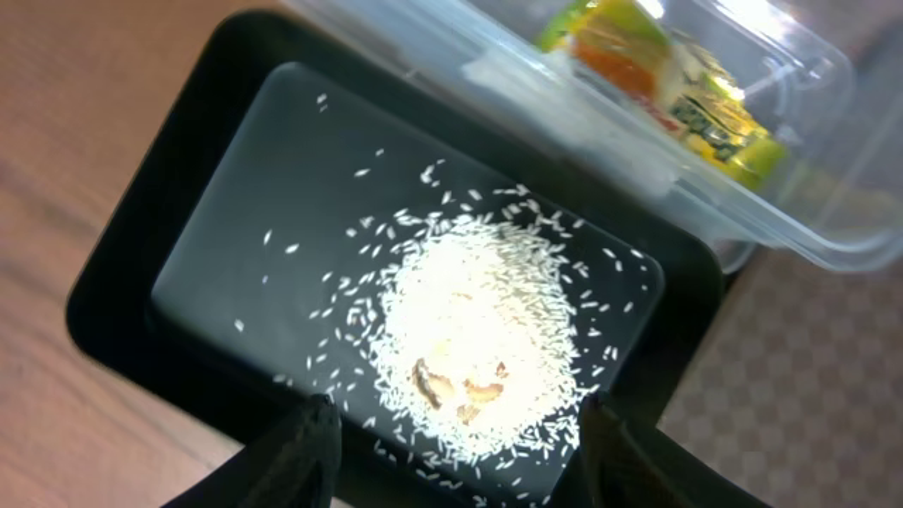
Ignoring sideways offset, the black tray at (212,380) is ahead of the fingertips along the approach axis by 120 mm.
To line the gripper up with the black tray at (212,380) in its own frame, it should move 130 mm left and 97 mm down.
